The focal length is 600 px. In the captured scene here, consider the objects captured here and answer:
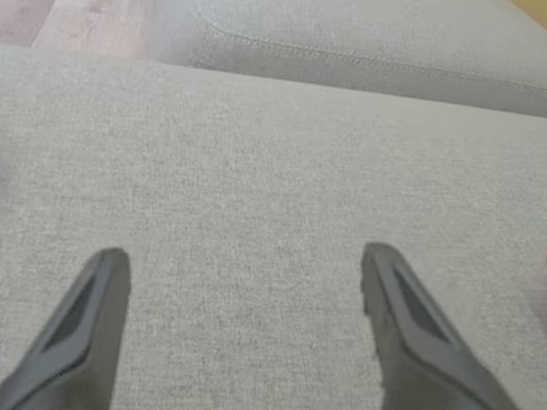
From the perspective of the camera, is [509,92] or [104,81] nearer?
[104,81]

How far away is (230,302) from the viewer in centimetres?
24.8

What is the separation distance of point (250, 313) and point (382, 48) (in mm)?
522

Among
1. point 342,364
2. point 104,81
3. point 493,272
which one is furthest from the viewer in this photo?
point 104,81

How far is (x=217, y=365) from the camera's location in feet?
0.734

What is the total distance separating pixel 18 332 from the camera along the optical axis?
0.215 meters

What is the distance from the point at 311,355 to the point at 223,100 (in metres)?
0.219

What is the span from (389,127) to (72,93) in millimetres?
213

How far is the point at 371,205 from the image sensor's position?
0.328 m

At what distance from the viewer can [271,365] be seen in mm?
229

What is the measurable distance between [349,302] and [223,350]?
0.064 metres

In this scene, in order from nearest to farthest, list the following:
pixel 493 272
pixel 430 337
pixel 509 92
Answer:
pixel 430 337
pixel 493 272
pixel 509 92

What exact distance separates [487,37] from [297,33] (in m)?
0.267

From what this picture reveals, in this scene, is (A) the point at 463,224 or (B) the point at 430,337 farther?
(A) the point at 463,224

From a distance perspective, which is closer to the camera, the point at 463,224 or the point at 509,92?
the point at 463,224

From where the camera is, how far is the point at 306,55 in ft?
2.203

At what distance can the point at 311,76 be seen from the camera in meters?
0.681

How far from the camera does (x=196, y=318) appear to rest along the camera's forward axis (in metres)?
0.238

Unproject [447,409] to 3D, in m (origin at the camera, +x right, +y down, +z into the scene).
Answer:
(0.022, 0.025, 0.075)

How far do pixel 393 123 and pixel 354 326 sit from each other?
8.54 inches

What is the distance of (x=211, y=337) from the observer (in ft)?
0.764

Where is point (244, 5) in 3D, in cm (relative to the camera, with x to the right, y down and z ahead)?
(-3.4, -23.2, 69.7)

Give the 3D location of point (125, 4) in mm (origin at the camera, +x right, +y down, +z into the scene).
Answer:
(-405, -549, 1624)
